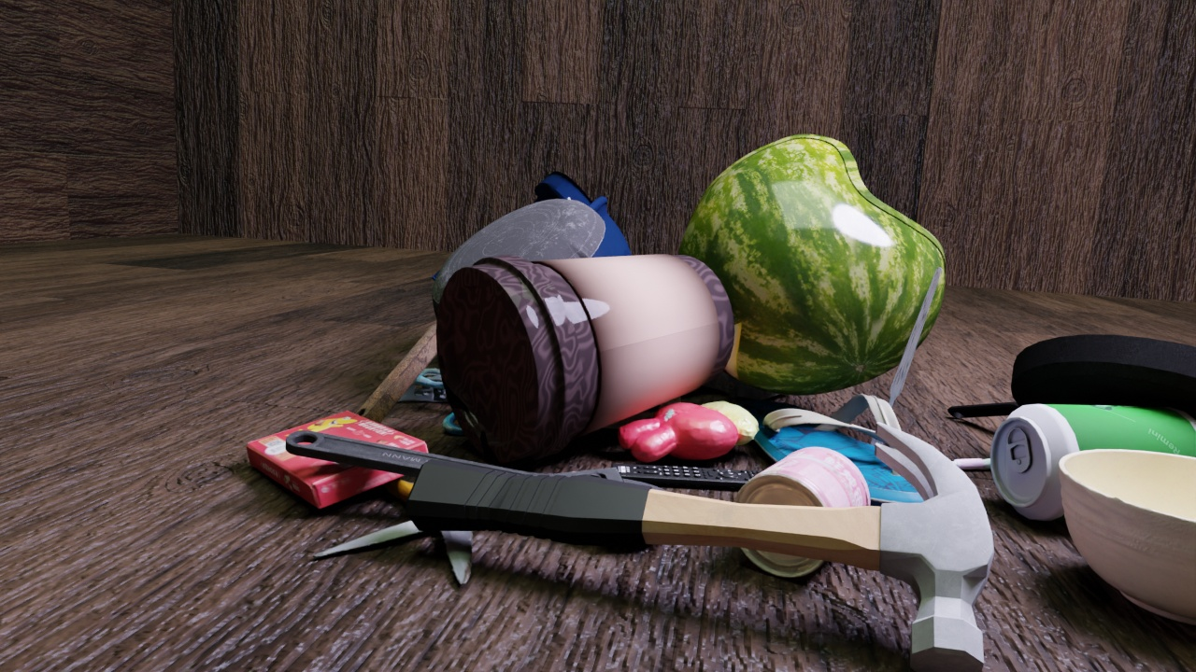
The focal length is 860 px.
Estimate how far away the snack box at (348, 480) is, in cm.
65.0
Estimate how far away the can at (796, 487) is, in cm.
55.2
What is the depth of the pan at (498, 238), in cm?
85.1
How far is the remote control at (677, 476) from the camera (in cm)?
69.2
